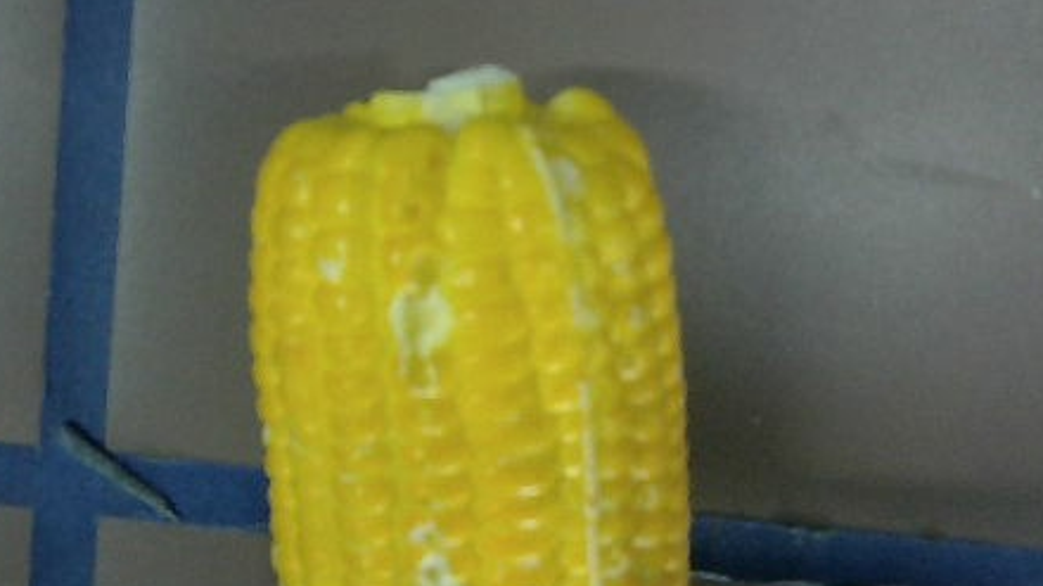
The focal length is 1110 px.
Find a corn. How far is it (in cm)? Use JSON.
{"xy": [465, 326], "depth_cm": 12.6}
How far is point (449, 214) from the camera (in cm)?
12.7
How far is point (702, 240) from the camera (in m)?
0.172
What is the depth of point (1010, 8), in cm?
16.5
